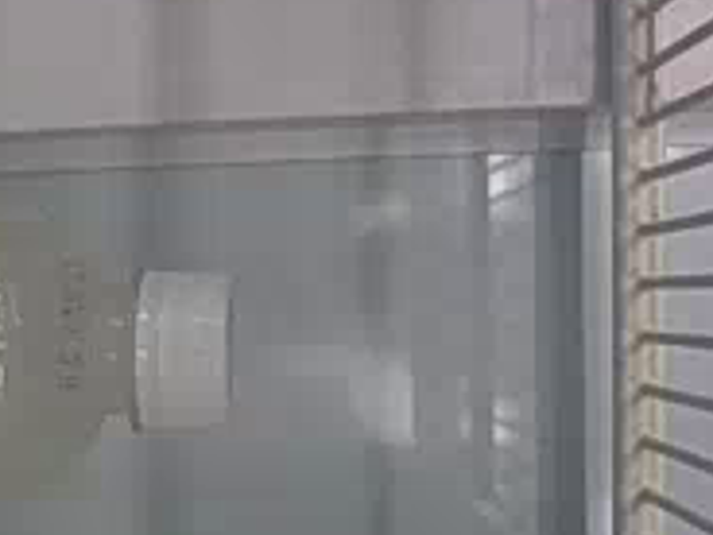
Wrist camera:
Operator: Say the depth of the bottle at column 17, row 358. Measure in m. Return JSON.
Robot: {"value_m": 0.142}
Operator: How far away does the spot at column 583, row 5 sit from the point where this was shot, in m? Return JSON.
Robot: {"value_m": 0.304}
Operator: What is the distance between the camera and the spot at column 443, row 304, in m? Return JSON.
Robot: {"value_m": 0.318}
